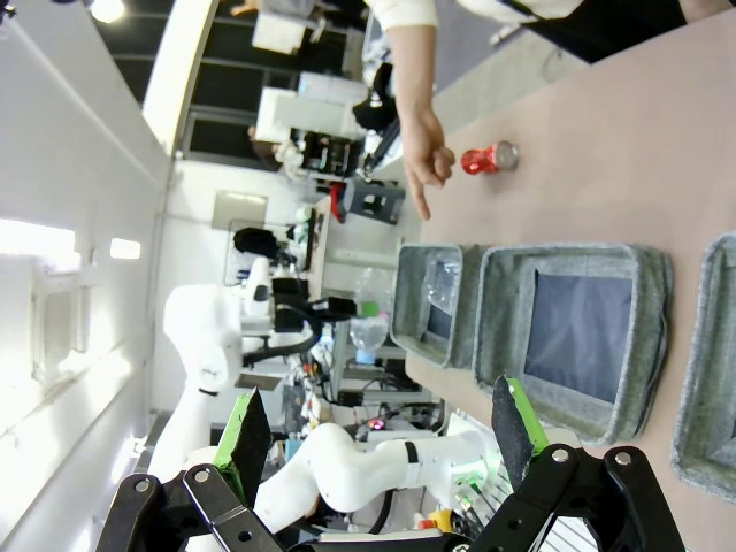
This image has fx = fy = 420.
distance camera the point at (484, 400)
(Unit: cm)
72.4 cm
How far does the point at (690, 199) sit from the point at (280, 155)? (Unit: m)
4.822 m
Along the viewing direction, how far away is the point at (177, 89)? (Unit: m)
4.916 m
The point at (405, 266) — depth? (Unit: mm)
957 mm
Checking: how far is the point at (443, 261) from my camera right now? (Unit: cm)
91.8 cm
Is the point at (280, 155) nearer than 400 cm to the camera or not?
No
